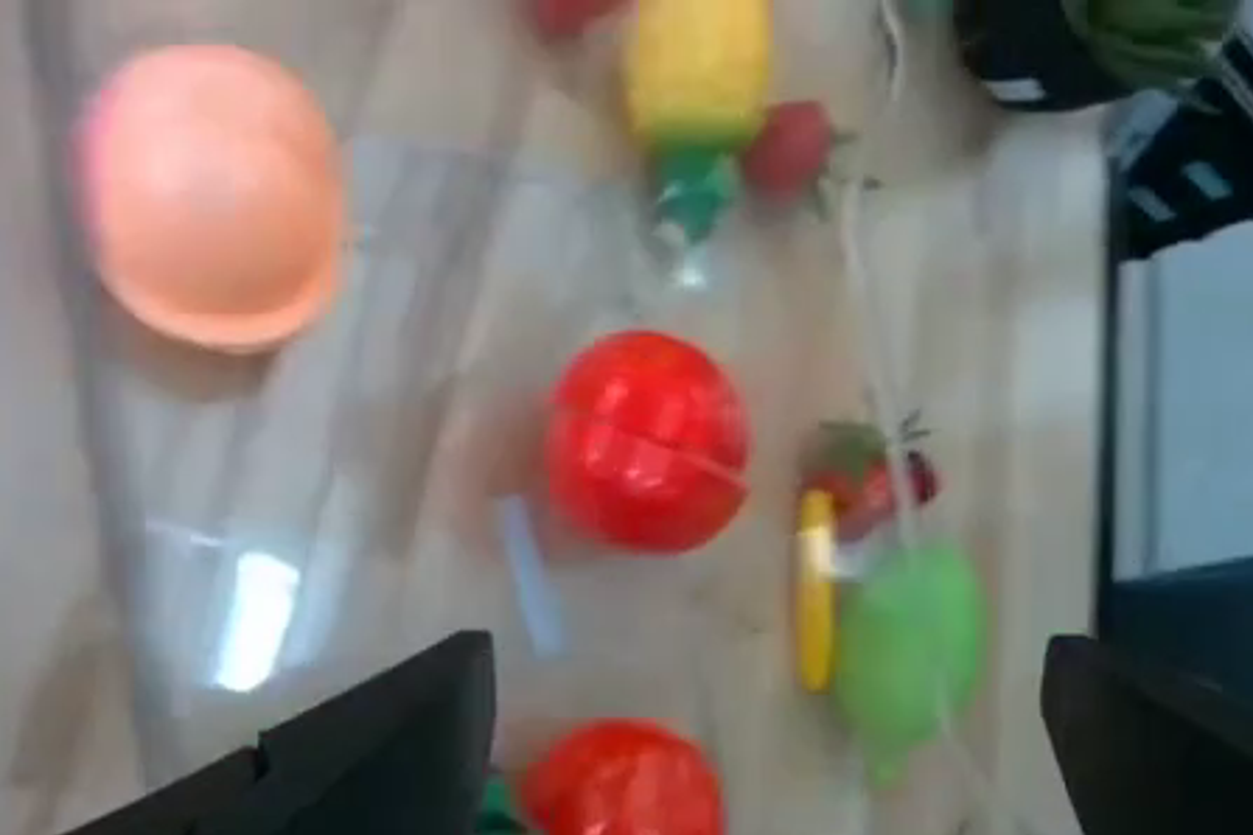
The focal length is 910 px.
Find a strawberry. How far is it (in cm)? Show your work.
Location: (786, 155)
Endpoints: (765, 194), (819, 102)
Apparent size = √((819 - 765)² + (194 - 102)²) = 107 px
Real size ≈ 3.5 cm
Distance from the camera = focal length · real size / apparent size = 910 · 3.5 / 107 = 29.8 cm
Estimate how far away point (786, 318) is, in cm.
32.8
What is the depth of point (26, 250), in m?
0.190
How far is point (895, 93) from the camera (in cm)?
38.8
